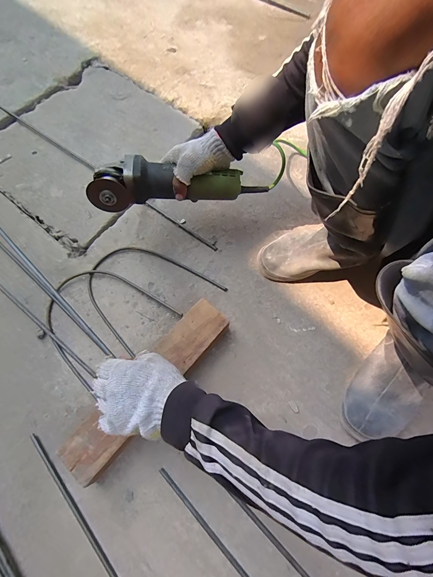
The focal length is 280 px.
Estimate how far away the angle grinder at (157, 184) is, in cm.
53.7
